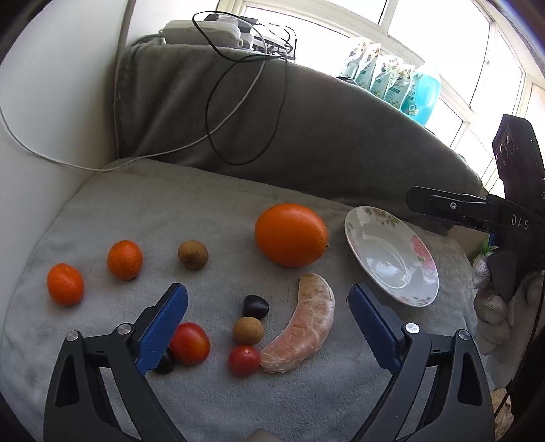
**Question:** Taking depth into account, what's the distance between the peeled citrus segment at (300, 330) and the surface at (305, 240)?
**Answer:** ~8.3 centimetres.

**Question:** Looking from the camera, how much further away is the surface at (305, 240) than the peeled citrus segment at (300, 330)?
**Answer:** ~3.4 centimetres.

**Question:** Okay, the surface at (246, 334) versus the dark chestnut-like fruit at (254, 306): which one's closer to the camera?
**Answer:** The surface at (246, 334).

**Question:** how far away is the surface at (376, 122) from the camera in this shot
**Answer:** ~27.2 centimetres.

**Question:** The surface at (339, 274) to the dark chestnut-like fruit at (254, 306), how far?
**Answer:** ~11.7 centimetres.

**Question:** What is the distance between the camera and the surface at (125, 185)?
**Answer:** ~24.0 centimetres.

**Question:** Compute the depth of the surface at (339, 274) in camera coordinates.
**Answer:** ~23.5 centimetres.

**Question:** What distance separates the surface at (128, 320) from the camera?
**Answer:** ~13.3 centimetres.

